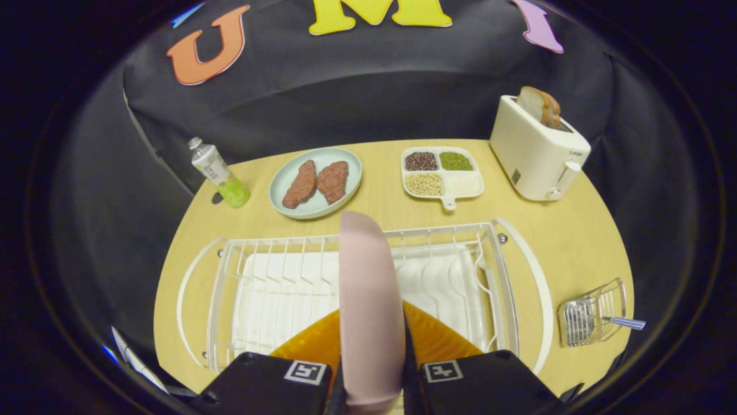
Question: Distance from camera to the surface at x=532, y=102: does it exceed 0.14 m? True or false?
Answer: True

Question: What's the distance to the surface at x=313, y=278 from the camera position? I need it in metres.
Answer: Estimated at 0.306 m.

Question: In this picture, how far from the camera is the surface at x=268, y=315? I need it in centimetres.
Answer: Roughly 27.0 cm.

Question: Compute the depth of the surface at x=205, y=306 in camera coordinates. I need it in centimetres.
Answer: It's roughly 29.0 cm from the lens.

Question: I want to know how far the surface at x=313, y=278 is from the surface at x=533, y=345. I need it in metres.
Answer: approx 0.362 m

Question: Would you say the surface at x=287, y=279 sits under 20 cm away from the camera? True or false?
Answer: False

